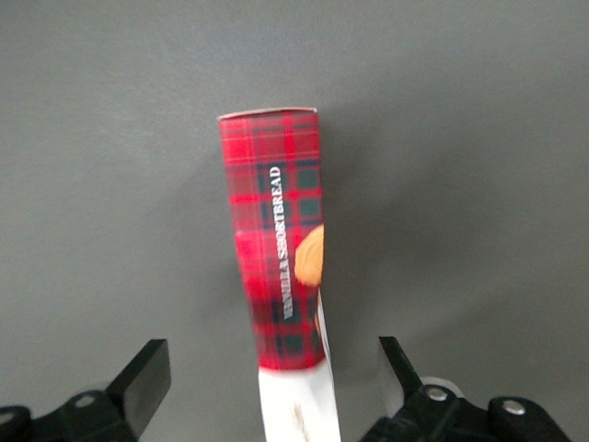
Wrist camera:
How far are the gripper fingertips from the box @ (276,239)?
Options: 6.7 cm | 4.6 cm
4.6 cm
